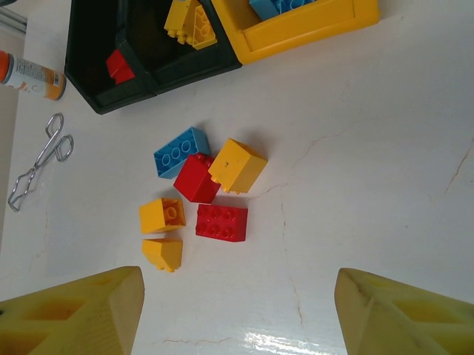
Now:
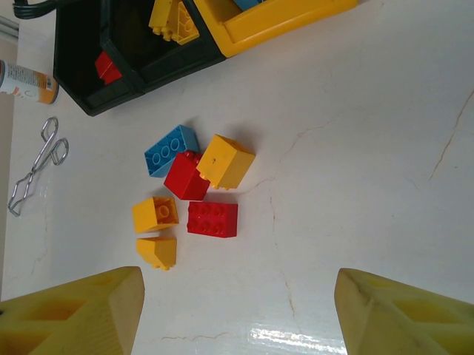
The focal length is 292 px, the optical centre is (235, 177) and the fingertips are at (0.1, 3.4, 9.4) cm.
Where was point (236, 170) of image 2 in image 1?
[248, 174]
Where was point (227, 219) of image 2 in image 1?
[236, 223]
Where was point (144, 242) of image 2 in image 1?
[150, 243]
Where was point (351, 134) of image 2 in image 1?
[365, 144]
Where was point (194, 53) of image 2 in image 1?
[209, 59]
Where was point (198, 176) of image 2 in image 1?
[210, 179]
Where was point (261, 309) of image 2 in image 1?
[268, 315]
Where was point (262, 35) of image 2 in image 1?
[281, 45]
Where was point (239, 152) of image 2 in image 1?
[252, 157]
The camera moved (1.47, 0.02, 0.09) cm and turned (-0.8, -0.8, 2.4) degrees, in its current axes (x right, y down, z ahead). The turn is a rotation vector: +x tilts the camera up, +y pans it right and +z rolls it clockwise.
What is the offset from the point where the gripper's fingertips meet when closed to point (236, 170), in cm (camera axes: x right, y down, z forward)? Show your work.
Same point in image 1: (248, 174)
Lens distortion: small
With the camera's turn undone = (248, 174) rotated by (0.8, 0.8, -2.4) degrees = (252, 169)
Parallax in x = 252 − 236 = 16 px
Pixels from centre = 252 − 235 = 17 px
Depth = (focal length × move right − pixels from centre × move ahead) / parallax = (292 × 1.47 − 17 × 0.09) / 16 = (429.24 − 1.53) / 16 = 427.71 / 16 = 26.7 cm
Right of the camera = (x − centre x) × depth / focal length = (236 − 235) × 26.7 / 292 = 0.1 cm
Down from the camera = (y − centre y) × depth / focal length = (170 − 177) × 26.7 / 292 = -0.6 cm
From the fingertips = (right, down, depth) − fingertips = (0.1, -0.6, 26.7) − (0.1, 3.4, 9.4) = (0.0, -4.0, 17.3) cm
Between the fingers? no
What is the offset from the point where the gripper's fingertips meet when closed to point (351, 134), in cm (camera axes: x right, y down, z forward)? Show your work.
Same point in image 1: (365, 144)
Lens distortion: small
With the camera's turn undone = (365, 144) rotated by (0.8, 0.8, -2.4) degrees = (369, 134)
Parallax in x = 369 − 351 = 18 px
Pixels from centre = 369 − 235 = 134 px
Depth = (focal length × move right − pixels from centre × move ahead) / parallax = (292 × 1.47 − 134 × 0.09) / 18 = (429.24 − 12.06) / 18 = 417.18 / 18 = 23.2 cm
Right of the camera = (x − centre x) × depth / focal length = (351 − 235) × 23.2 / 292 = 9.2 cm
Down from the camera = (y − centre y) × depth / focal length = (134 − 177) × 23.2 / 292 = -3.4 cm
From the fingertips = (right, down, depth) − fingertips = (9.2, -3.4, 23.2) − (0.1, 3.4, 9.4) = (9.1, -6.8, 13.8) cm
Between the fingers? no
